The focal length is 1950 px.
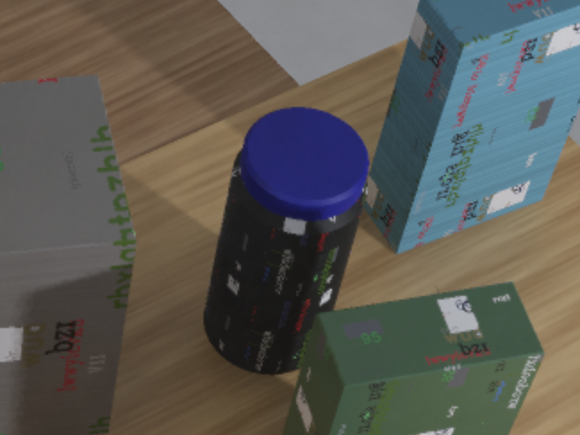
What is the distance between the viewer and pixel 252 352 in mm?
968

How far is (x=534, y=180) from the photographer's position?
106.2cm

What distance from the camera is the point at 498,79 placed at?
958 mm

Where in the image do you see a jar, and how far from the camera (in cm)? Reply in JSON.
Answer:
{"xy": [284, 238], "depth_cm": 89.3}

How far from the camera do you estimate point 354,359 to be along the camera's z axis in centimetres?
80.5

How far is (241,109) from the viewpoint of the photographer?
3.592 feet

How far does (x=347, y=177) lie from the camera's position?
88.8 cm

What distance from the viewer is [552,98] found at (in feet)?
3.283

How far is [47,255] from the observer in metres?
0.823

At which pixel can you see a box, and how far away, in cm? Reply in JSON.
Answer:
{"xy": [41, 257], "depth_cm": 82.3}
